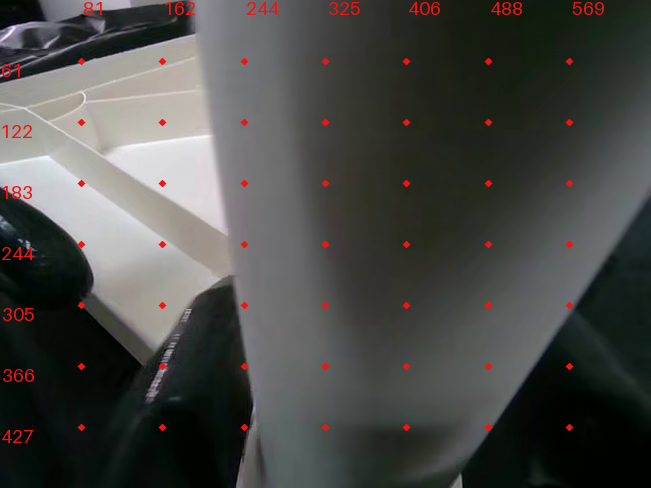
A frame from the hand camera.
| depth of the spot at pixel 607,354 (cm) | 6.1 |
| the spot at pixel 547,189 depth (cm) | 4.9 |
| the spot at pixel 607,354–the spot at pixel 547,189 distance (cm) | 3.0 |
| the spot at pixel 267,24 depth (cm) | 4.2 |
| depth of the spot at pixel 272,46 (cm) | 4.3 |
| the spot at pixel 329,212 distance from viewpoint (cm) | 4.9 |
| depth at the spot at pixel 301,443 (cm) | 6.0 |
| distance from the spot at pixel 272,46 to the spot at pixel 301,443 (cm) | 5.3 |
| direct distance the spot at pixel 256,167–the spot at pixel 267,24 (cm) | 1.6 |
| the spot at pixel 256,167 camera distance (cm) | 5.1 |
